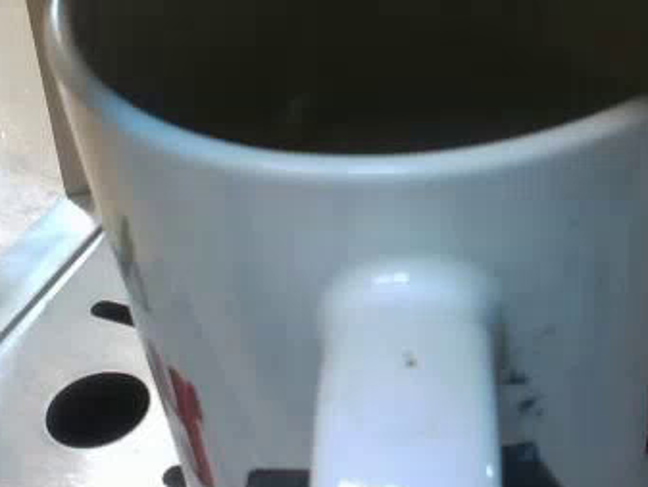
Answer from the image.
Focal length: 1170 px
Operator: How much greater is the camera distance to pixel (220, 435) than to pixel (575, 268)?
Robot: 1.0 inches
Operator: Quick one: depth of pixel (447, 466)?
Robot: 3.8 inches
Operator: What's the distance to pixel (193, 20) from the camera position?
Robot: 6.4 inches
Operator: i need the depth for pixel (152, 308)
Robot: 5.5 inches
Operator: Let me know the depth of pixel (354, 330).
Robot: 4.4 inches
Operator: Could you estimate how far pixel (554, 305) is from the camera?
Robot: 4.8 inches
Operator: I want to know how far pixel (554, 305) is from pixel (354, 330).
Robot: 0.9 inches
